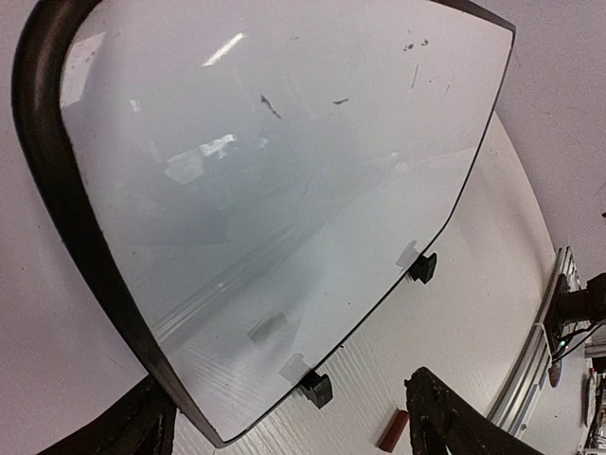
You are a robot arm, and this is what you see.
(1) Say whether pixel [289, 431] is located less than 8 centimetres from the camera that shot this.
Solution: no
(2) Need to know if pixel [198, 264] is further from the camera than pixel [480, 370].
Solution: no
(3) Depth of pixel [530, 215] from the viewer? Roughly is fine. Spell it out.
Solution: fifty-three centimetres
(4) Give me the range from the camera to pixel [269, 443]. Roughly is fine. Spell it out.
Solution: nineteen centimetres
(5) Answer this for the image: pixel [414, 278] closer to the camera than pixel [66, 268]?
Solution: no
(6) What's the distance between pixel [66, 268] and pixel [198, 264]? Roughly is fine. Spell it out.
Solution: fifteen centimetres
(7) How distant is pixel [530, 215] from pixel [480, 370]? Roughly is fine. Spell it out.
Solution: thirty-eight centimetres
